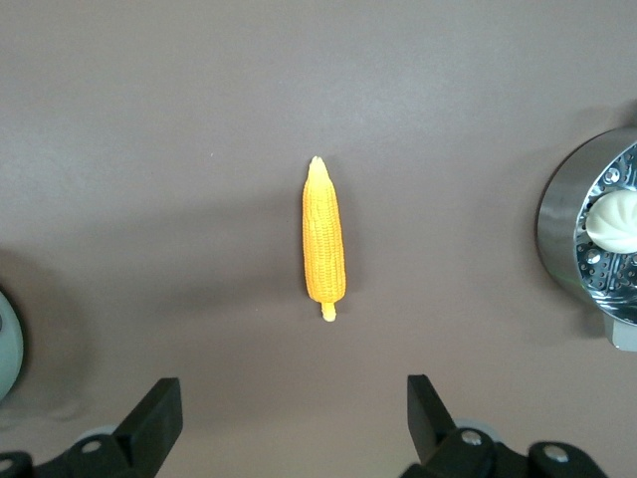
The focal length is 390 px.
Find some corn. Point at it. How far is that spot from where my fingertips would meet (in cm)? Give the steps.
Where the fingertips would meet: pixel (295, 380), depth ≈ 16.4 cm
Corn: pixel (323, 256), depth ≈ 47.6 cm
Forward = object depth - fingertip depth = 47.6 - 16.4 = 31.2 cm
Right of the fingertips ≈ 1.5 cm
Down from the fingertips ≈ -4.0 cm
Straight-line distance = sqrt(forward^2 + right^2 + down^2) = sqrt(31.2^2 + 1.5^2 + (-4.0)^2) = 31.5 cm
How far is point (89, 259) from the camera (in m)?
0.514
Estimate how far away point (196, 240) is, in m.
0.508
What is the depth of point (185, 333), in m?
0.539
